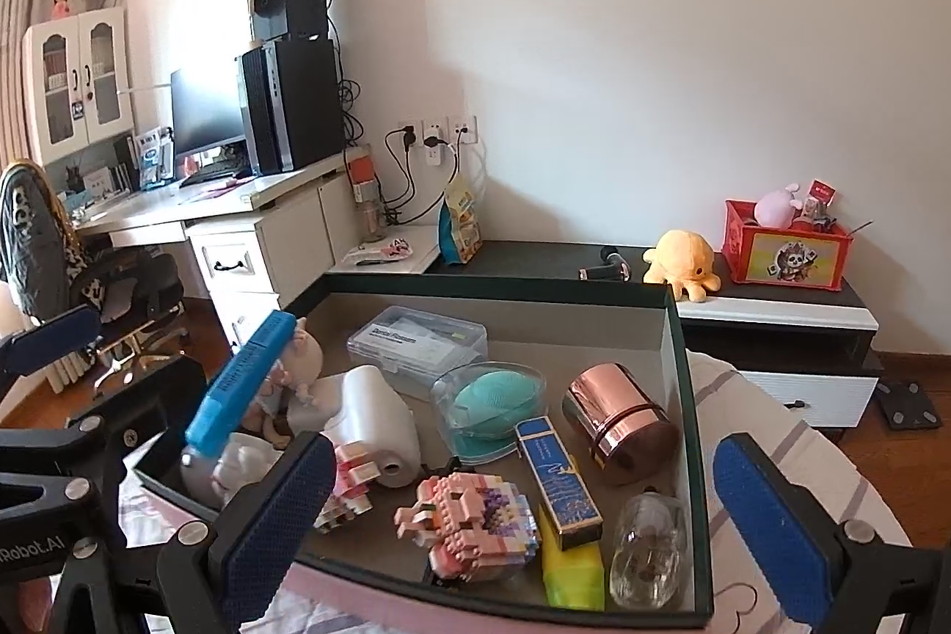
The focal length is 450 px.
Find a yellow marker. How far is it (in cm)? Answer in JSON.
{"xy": [572, 574], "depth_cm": 16.7}
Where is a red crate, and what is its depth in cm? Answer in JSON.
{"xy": [787, 247], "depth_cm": 99.5}
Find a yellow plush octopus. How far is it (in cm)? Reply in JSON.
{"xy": [681, 254], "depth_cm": 100.1}
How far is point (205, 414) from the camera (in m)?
0.20
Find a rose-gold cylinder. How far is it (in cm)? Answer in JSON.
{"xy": [622, 420], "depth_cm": 21.5}
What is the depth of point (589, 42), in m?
1.06
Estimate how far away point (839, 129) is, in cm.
98.7
